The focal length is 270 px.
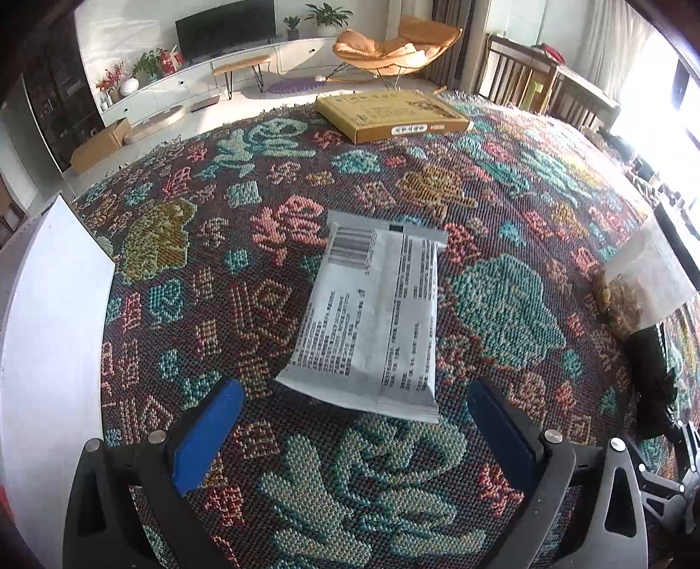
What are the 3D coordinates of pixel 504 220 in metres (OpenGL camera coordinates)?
(0.150, 0.064, -0.228)

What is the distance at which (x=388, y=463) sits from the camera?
4.91 inches

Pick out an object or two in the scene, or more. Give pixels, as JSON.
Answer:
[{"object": "grey packet", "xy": [372, 315]}]

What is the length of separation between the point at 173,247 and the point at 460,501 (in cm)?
28.6

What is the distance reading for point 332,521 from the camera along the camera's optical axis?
4.13 inches

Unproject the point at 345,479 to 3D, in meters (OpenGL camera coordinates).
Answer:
(-0.003, -0.105, -0.120)

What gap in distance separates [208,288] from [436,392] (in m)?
0.170

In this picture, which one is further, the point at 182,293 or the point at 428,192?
the point at 428,192

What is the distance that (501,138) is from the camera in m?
0.333

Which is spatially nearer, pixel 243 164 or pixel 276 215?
pixel 276 215

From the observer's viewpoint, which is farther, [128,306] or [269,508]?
[128,306]

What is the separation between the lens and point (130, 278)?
0.184 m

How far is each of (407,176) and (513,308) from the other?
159 millimetres

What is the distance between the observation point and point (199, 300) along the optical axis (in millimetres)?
175

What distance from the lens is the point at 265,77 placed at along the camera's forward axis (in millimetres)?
1813

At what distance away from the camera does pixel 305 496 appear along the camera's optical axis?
113 millimetres

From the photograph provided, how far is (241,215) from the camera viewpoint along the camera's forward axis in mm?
220

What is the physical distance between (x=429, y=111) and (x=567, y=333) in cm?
32.1
